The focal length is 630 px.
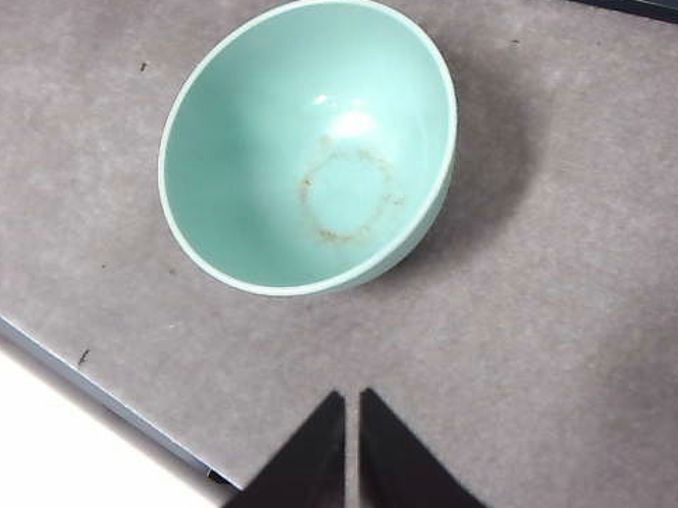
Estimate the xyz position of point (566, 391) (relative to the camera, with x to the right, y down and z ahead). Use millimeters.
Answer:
(84, 51, 233)

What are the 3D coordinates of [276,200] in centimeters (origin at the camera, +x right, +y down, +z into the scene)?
(-2.9, -2.5, 29.2)

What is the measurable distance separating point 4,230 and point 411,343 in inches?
9.36

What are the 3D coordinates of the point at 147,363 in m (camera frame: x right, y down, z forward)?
(-0.090, 0.051, 0.298)

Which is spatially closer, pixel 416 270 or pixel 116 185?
pixel 416 270

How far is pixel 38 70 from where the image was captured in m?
0.376

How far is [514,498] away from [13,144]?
0.324 m

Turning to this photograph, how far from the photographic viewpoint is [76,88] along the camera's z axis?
0.362m

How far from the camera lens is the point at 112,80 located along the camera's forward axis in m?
0.354

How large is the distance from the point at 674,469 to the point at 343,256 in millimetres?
148

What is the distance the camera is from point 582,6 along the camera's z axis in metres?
0.272

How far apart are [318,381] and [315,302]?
34 mm

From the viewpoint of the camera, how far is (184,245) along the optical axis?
0.786ft

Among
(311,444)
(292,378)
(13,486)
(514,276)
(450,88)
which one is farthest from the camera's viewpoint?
(13,486)

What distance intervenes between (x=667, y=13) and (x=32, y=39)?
344 millimetres

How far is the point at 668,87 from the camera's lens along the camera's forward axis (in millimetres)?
250

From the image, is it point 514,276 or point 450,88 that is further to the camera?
point 514,276

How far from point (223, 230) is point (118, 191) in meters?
0.100

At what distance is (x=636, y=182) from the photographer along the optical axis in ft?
0.802

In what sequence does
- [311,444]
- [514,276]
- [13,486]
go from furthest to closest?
[13,486] > [514,276] > [311,444]

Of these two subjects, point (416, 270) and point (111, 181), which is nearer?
point (416, 270)

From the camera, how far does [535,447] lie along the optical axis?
0.231 meters

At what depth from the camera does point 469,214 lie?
10.40 inches
